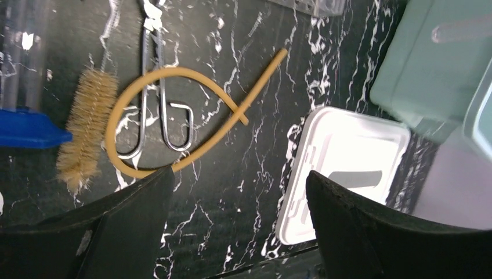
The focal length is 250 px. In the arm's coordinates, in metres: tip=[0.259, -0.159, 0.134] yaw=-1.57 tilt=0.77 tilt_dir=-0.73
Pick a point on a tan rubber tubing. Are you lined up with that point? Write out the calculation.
Tan rubber tubing: pixel (145, 79)
Spot straight below the gripper: (172, 127)
Offset right in the image ≈ -0.024 m
Offset up in the image ≈ 0.047 m
Image right, in the arm's axes = (cos(yaw), sin(yaw)) = (cos(-1.57), sin(-1.57)) = (0.001, -1.000)
Image up, in the arm's axes = (-sin(yaw), cos(yaw)) = (1.000, 0.001)
Move = offset right × image right + offset up × image up = -0.024 × (0.001, -1.000) + 0.047 × (1.000, 0.001) = (0.047, 0.024) m
New position = tip + move = (0.259, -0.159) + (0.047, 0.024) = (0.306, -0.135) m
Length of the move = √(0.047² + 0.024²) = 0.053 m
Lined up (within 0.02 m)? 0.053 ≥ 0.02, so no
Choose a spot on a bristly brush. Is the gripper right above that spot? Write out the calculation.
Bristly brush: pixel (96, 93)
Spot straight below the gripper: (172, 127)
Offset right in the image ≈ -0.060 m
Offset up in the image ≈ 0.040 m
Image right, in the arm's axes = (cos(yaw), sin(yaw)) = (cos(-1.57), sin(-1.57)) = (0.001, -1.000)
Image up, in the arm's axes = (-sin(yaw), cos(yaw)) = (1.000, 0.001)
Move = offset right × image right + offset up × image up = -0.060 × (0.001, -1.000) + 0.040 × (1.000, 0.001) = (0.040, 0.060) m
New position = tip + move = (0.259, -0.159) + (0.040, 0.060) = (0.299, -0.099) m
Length of the move = √(0.040² + 0.060²) = 0.072 m
Lined up (within 0.02 m)? 0.072 ≥ 0.02, so no
